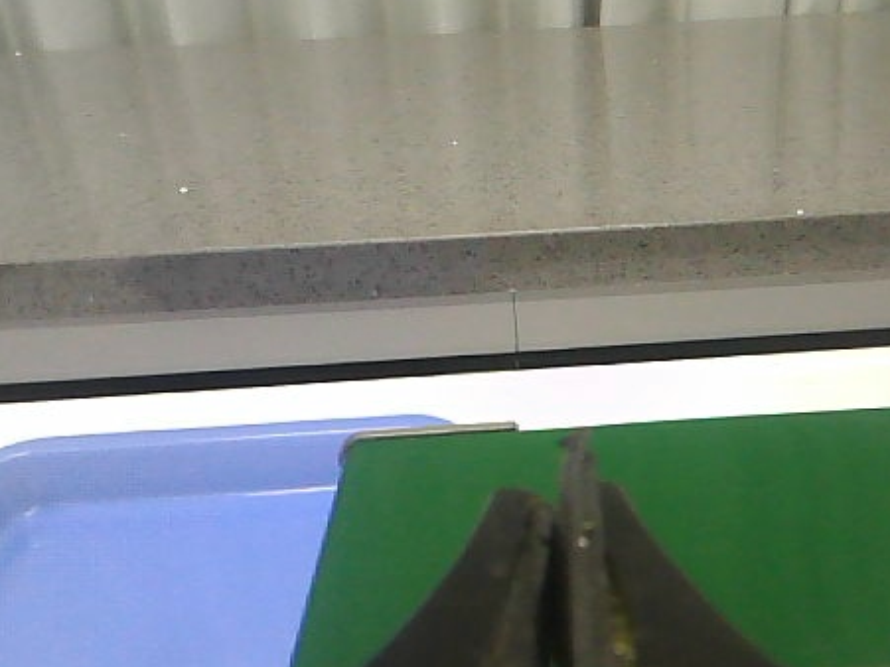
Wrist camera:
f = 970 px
measured fingertip distance to the blue tray seen at (99, 587)	40.2cm
